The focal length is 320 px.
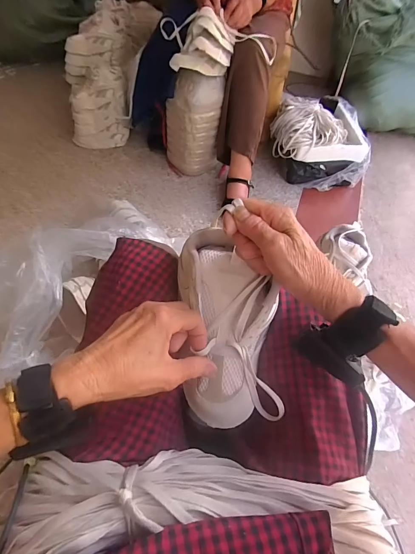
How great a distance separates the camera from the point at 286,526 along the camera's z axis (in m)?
0.25

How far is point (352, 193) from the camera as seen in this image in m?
1.20

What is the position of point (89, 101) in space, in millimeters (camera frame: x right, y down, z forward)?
(-412, -613, 1125)

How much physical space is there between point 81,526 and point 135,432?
0.09 m

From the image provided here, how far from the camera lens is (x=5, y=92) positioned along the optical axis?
1.47m

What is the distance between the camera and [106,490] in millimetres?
273

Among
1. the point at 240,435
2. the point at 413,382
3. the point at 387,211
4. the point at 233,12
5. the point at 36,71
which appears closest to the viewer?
the point at 413,382

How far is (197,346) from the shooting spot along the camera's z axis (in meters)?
0.35

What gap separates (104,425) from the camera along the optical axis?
1.079ft

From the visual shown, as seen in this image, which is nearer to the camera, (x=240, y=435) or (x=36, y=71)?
(x=240, y=435)

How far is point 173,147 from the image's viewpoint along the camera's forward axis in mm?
1151

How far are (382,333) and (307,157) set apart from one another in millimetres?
986

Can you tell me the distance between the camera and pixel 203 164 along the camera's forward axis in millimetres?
1164

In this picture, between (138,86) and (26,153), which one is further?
(26,153)

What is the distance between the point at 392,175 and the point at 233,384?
1.31m

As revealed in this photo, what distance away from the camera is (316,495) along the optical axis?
0.28 m

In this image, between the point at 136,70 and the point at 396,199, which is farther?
the point at 396,199

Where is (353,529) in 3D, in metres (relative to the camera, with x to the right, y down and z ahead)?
(0.126, 0.218, 0.279)

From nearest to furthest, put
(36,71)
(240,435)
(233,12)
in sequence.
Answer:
(240,435), (233,12), (36,71)

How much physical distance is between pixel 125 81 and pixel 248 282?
1.08 meters

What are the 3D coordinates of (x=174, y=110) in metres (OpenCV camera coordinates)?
(-0.107, -0.533, 1.034)

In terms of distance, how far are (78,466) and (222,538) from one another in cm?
15.1

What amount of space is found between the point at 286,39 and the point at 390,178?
66.1cm
